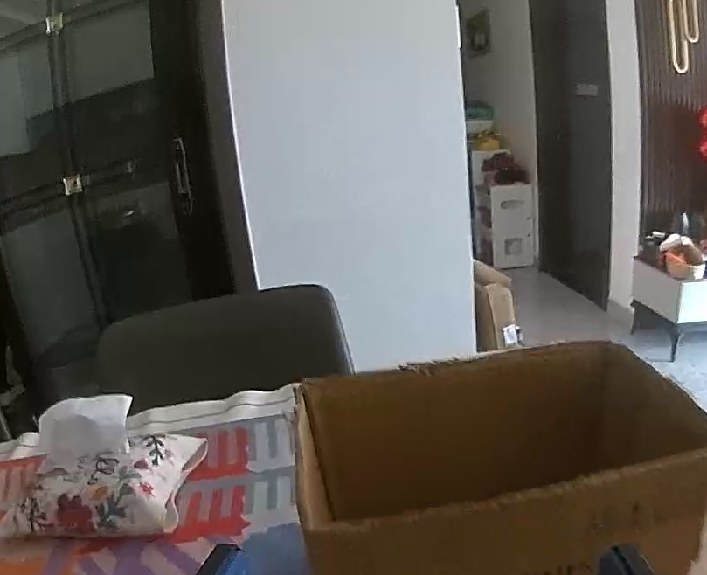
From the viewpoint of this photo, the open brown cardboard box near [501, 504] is 0.22 metres away.
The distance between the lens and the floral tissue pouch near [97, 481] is 0.44 metres.
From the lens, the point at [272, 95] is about 1.31 metres away.
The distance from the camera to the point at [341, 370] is 0.74 metres.
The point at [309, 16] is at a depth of 1.26 metres.
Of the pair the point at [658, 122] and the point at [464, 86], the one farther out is the point at [464, 86].
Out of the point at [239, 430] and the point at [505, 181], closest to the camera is the point at [239, 430].
